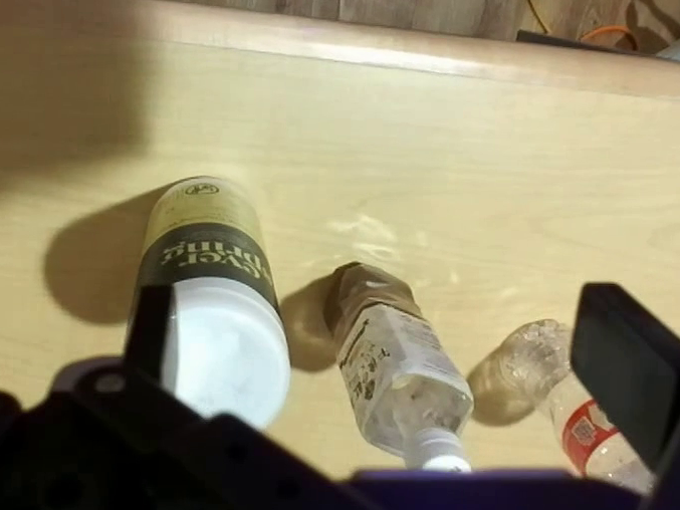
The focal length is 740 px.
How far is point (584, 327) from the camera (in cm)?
15.8
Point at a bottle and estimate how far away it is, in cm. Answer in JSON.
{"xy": [405, 383], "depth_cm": 42.4}
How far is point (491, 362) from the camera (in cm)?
61.7
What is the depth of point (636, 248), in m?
0.586
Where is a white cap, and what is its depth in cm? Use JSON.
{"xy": [432, 448], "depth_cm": 38.8}
